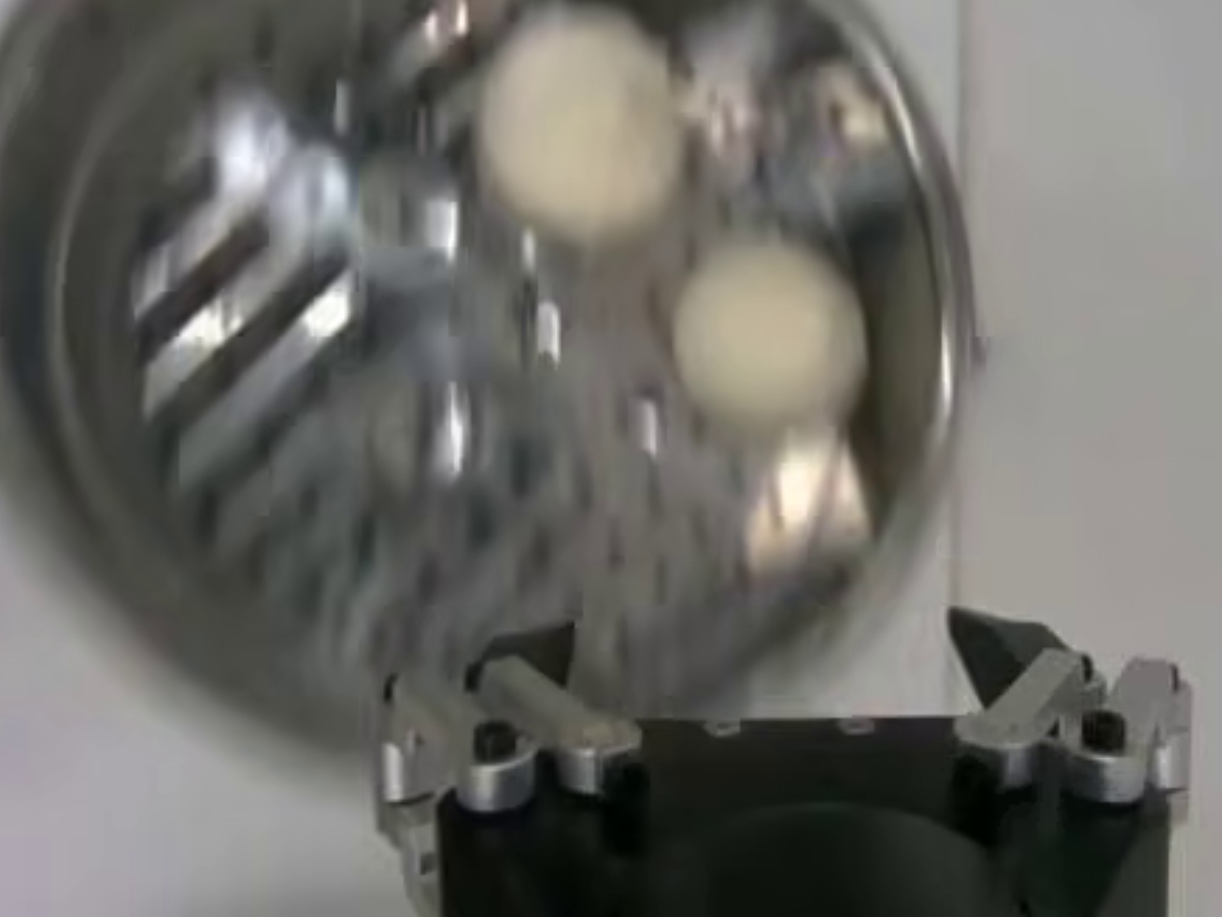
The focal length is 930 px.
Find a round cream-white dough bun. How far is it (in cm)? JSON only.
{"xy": [584, 136], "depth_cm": 30.3}
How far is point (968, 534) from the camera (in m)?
0.578
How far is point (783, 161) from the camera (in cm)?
36.9
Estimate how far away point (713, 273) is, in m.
0.344
